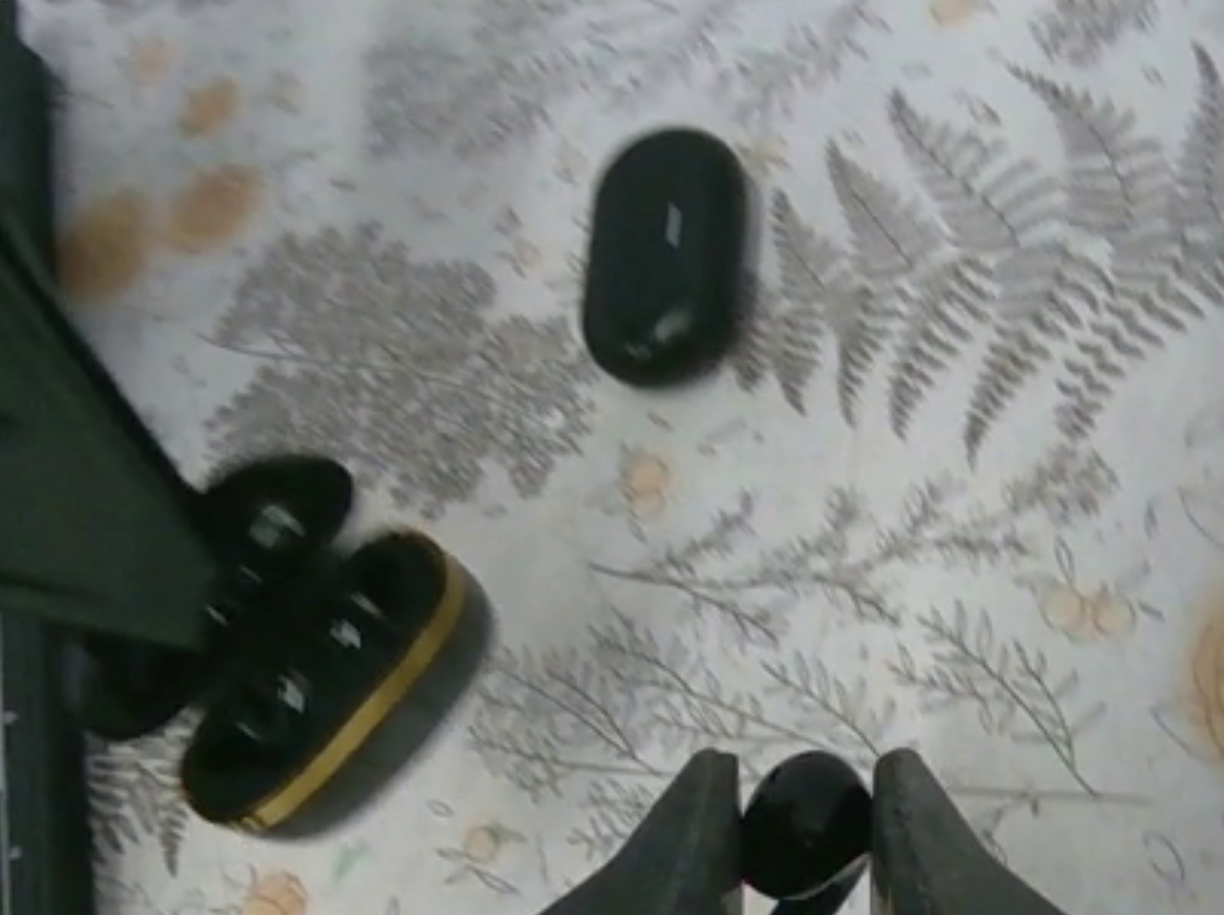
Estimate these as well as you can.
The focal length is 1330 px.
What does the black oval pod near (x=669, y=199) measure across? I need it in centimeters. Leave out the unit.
3.7
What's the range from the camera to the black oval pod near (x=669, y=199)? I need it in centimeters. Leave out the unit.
31.0
